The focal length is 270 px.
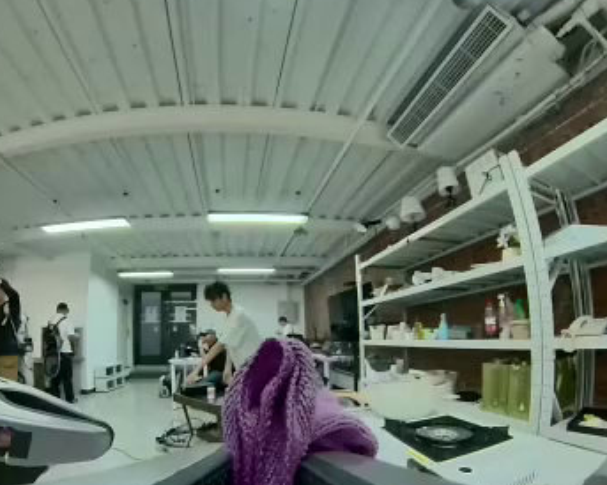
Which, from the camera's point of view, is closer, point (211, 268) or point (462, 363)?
point (462, 363)

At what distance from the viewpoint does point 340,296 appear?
3930mm

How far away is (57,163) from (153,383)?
4.41 metres

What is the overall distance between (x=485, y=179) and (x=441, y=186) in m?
0.41

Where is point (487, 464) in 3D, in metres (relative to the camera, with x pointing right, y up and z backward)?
(0.327, -0.337, -0.311)

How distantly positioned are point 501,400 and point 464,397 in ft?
1.47

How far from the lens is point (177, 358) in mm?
3469

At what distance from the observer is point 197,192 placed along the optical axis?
3266mm

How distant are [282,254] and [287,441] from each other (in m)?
5.52

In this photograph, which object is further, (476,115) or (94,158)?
(94,158)

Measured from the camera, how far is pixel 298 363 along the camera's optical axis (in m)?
0.09

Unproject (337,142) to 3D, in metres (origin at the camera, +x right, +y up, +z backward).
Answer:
(0.336, 0.980, -2.693)

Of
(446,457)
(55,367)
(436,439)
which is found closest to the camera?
(446,457)

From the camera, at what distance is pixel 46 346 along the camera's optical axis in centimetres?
288.3

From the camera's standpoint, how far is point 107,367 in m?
3.93

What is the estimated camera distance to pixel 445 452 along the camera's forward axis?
378 millimetres

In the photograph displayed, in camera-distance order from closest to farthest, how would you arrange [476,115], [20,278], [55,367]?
[476,115] → [55,367] → [20,278]

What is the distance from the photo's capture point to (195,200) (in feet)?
11.32

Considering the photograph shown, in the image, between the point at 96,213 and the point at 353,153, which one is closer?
the point at 353,153

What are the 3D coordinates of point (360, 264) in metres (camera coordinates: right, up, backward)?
(0.647, -0.238, -3.090)

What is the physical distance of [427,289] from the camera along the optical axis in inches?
78.66

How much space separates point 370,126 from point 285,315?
4.33m

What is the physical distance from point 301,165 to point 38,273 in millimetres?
5388
